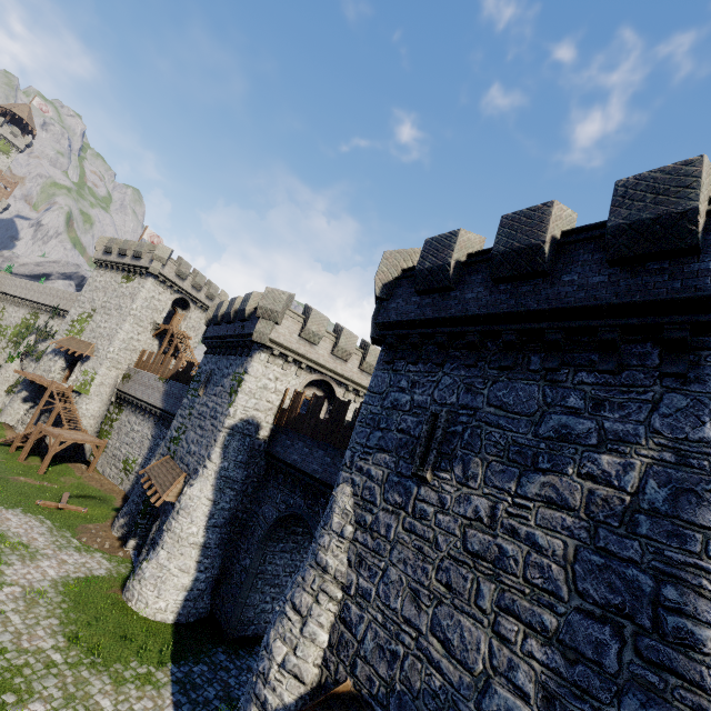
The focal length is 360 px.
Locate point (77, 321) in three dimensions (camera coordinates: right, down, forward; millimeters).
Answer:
(-30897, -3762, 39469)

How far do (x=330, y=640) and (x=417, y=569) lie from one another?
3.21 m

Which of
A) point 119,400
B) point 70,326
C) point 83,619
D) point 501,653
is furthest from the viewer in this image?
point 70,326

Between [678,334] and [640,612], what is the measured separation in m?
4.44

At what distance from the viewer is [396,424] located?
10328mm

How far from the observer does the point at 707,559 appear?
5055 millimetres

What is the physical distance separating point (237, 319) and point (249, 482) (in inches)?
408

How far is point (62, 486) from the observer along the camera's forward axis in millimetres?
27875

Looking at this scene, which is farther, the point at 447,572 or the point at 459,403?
the point at 459,403

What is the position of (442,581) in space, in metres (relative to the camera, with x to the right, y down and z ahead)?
(1.86, 4.81, 7.57)

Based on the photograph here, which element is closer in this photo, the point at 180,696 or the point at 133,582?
the point at 180,696

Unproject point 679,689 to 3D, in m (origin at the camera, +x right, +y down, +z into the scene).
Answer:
(4.34, 4.48, 4.77)

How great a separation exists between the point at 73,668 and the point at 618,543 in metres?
17.5

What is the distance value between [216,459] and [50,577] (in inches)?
348

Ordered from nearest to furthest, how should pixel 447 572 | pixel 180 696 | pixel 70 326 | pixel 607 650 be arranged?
1. pixel 607 650
2. pixel 447 572
3. pixel 180 696
4. pixel 70 326

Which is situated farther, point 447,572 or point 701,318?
point 447,572

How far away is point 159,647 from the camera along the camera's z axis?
14812 mm

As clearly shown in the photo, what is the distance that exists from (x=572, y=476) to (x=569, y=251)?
192 inches

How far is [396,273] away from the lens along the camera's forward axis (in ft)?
40.8

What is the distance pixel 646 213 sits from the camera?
6633 mm

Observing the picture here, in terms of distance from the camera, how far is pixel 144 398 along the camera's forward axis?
33.5 m

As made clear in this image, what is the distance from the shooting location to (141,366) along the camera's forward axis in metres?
37.8

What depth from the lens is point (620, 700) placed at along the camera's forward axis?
510 cm
